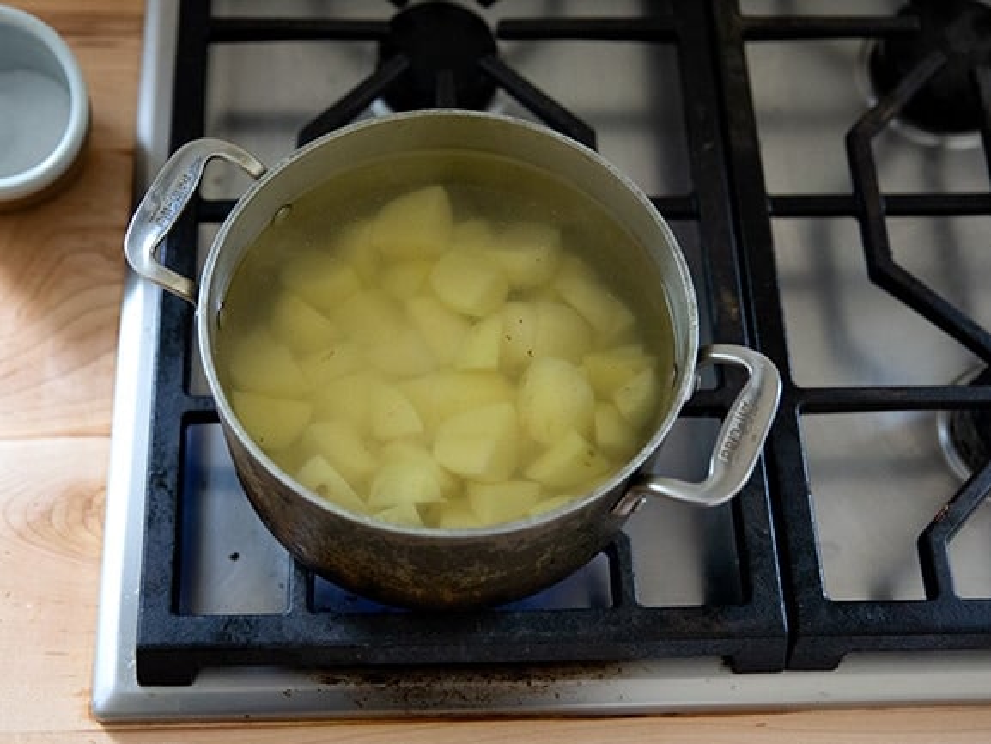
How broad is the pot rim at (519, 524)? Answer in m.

0.239

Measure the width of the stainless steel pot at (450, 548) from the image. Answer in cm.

24.0

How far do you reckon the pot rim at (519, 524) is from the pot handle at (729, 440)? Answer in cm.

11.8

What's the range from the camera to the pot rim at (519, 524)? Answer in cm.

96.9

